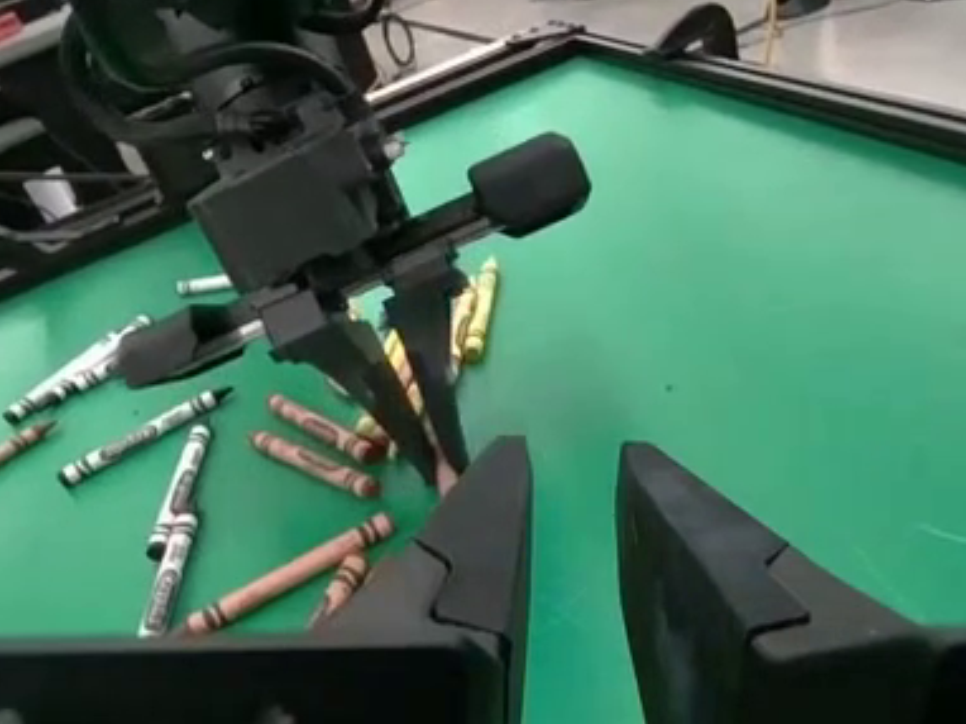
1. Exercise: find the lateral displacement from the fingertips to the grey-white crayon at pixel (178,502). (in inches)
6.0 inches left.
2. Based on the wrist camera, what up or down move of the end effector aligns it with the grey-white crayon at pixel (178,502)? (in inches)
5.3 inches down.
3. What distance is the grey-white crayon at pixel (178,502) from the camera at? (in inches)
14.2 inches.
